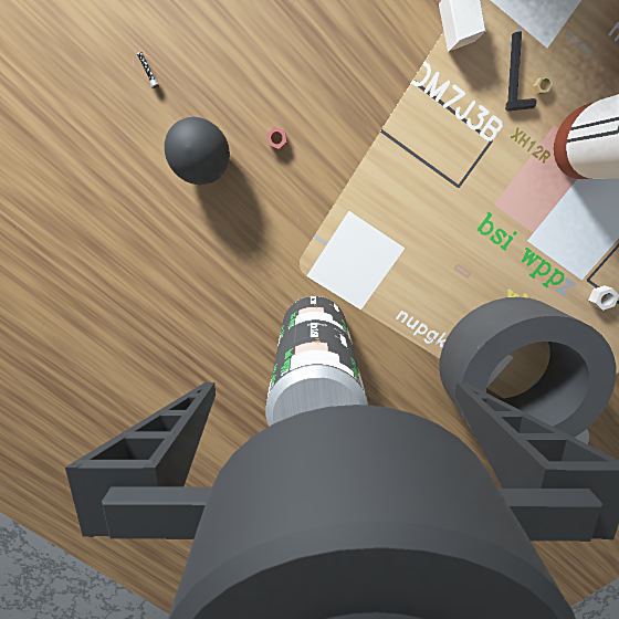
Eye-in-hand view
The estimated distance from the bolt at <148, 71> to the nut at <271, 134> is 9.2 centimetres.
The nut at <271, 134> sits 26.6 centimetres from the camera.
With the can at <313, 362> set to zero depth, the bolt at <148, 71> sits at 6.6 centimetres.
